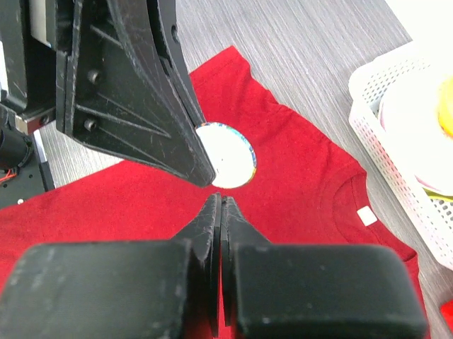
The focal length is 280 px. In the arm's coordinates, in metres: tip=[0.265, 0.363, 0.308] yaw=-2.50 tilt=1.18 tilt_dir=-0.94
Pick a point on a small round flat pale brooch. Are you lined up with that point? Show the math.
Small round flat pale brooch: pixel (230, 159)
Spot straight below the gripper: (219, 238)
Gap right in the picture ≈ 0.005 m
Gap up in the picture ≈ 0.023 m
Picture right, in the arm's axes = (cos(yaw), sin(yaw)) = (cos(-2.50), sin(-2.50)) = (-0.801, -0.598)
Picture up, in the arm's axes = (-sin(yaw), cos(yaw)) = (0.598, -0.801)
Move = gap right × picture right + gap up × picture up = 0.005 × (-0.801, -0.598) + 0.023 × (0.598, -0.801) = (0.010, -0.021) m
New position = tip + move = (0.265, 0.363) + (0.010, -0.021) = (0.275, 0.342) m
Distance to move = √(0.010² + (-0.021)²) = 0.023 m
Lined up (within 0.02 m)? 0.023 ≥ 0.02, so no
